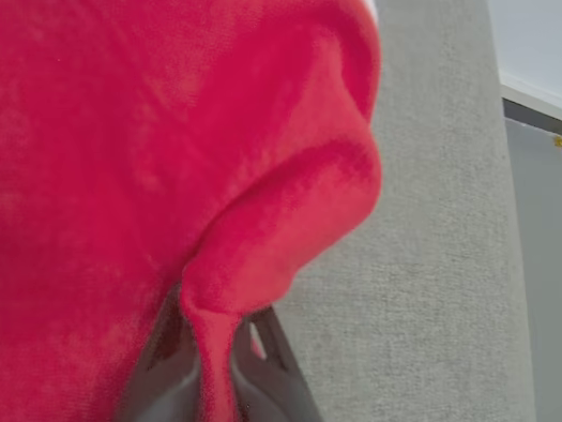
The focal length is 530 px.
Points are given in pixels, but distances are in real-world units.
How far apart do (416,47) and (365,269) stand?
0.363ft

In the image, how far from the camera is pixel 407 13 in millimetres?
245

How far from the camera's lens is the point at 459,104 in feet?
0.82

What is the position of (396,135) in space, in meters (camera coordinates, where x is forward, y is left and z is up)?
(0.215, -0.045, 0.029)

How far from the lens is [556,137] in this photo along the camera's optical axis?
2.953 feet

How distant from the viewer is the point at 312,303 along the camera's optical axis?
0.545 ft

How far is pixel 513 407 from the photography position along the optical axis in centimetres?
21.4

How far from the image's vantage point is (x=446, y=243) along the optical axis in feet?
0.71

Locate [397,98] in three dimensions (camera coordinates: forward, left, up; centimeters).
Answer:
(22.1, -4.6, 4.5)

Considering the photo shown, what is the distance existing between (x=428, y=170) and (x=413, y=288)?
52 mm

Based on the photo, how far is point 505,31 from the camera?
63.4cm

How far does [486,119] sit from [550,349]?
0.61 metres

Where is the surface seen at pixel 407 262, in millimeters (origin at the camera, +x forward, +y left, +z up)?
(199, -47, -20)

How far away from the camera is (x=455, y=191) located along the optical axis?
0.23m

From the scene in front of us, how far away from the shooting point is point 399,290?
193 millimetres
